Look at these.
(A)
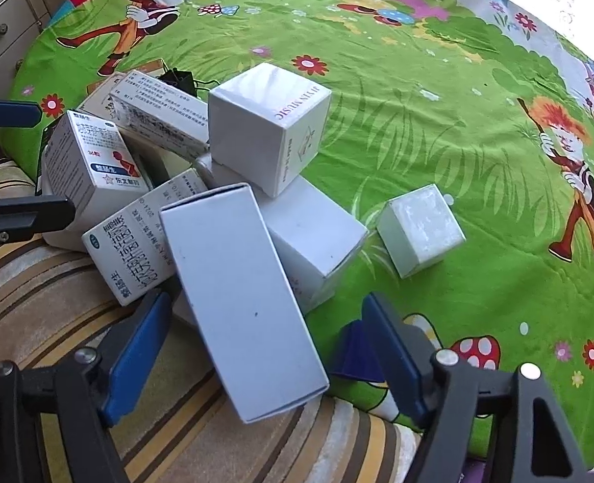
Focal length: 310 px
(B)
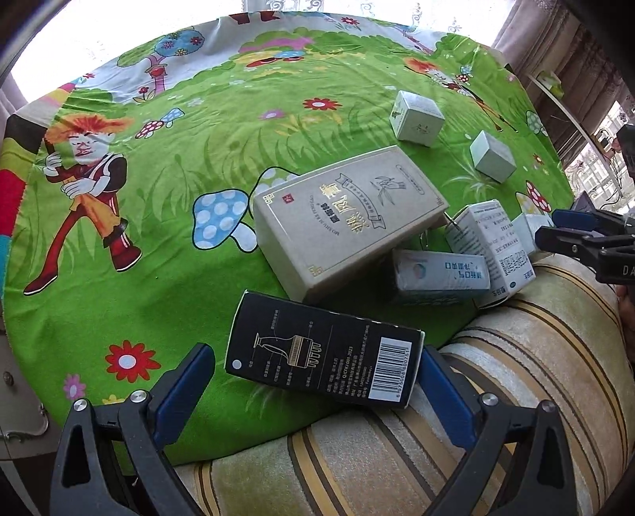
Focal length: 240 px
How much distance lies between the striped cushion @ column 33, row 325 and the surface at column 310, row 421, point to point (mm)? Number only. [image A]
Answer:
145
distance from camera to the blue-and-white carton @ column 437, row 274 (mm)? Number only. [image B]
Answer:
124
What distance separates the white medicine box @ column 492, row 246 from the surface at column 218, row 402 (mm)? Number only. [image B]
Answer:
194
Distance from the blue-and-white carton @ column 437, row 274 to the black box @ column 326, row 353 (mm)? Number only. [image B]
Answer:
77
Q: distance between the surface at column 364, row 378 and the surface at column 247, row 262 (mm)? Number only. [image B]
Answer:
98
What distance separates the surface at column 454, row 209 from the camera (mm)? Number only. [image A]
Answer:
223
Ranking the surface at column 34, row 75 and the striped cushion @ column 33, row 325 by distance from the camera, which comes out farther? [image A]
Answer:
surface at column 34, row 75
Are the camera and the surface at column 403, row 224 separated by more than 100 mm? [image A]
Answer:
yep
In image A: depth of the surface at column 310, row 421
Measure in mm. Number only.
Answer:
135
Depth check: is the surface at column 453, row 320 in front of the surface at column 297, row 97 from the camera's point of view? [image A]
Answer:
nope
